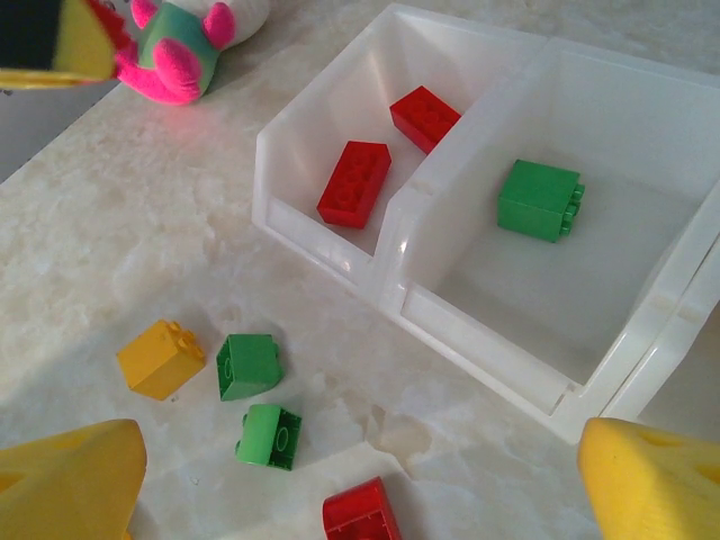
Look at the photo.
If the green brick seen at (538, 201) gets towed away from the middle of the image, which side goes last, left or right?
left
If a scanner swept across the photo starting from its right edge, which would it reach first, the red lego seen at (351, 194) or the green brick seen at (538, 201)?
the green brick
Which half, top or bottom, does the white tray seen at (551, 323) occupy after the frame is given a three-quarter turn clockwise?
top
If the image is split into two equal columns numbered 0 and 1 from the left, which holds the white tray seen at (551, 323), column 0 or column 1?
column 1
